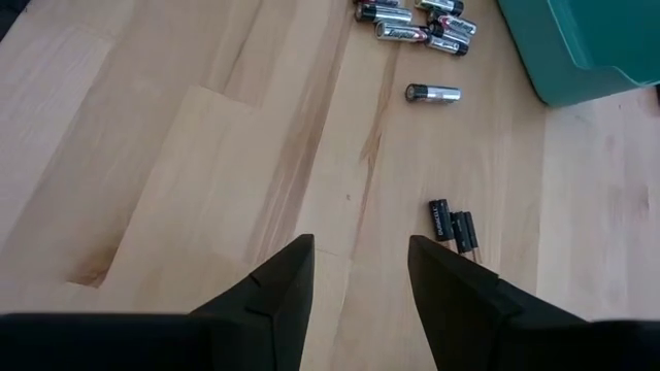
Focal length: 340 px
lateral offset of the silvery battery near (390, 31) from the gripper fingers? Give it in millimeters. right by 38
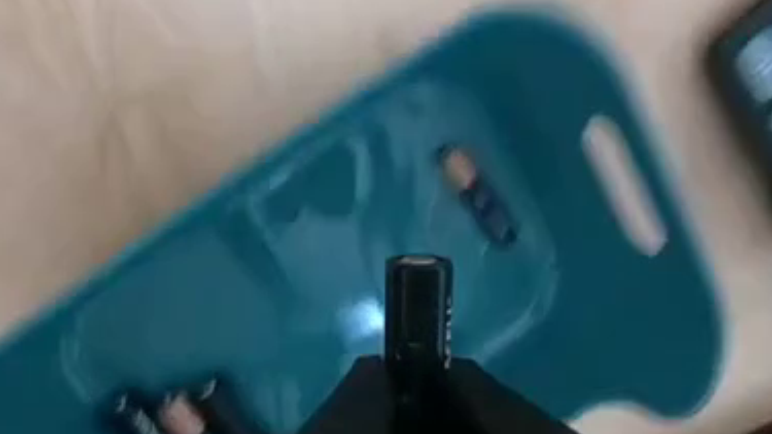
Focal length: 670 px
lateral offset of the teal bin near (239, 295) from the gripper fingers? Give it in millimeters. left by 53
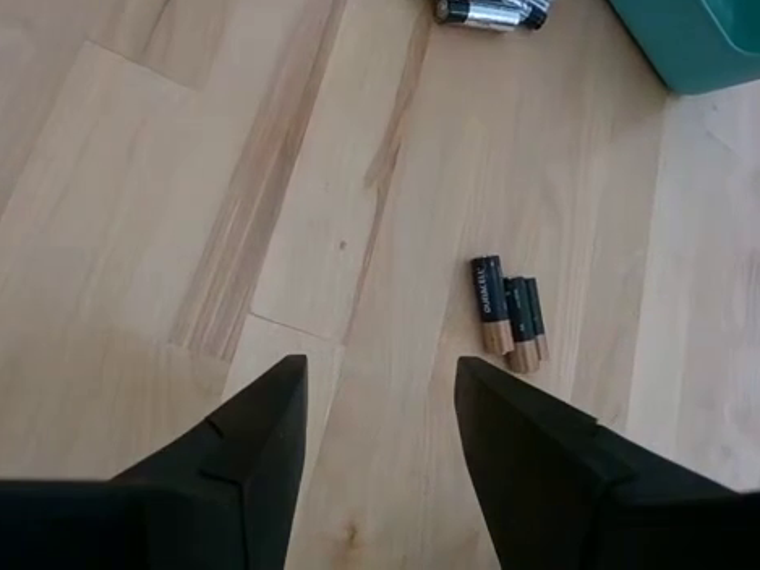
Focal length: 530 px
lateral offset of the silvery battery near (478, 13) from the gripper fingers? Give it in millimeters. right by 66
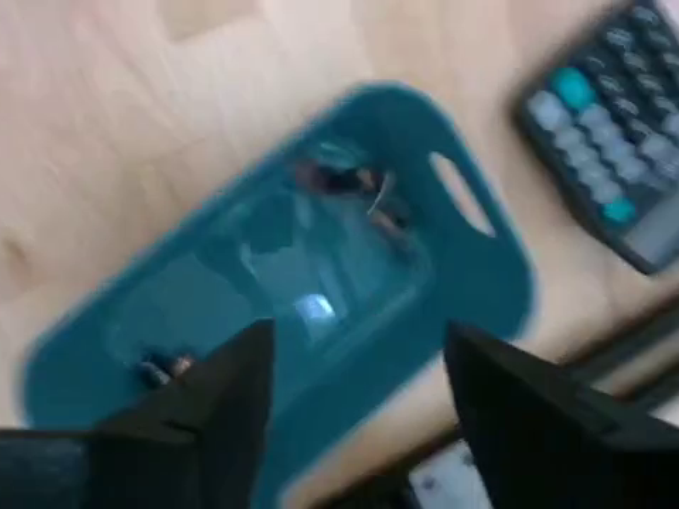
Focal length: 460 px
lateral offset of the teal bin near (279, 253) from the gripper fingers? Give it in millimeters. left by 34
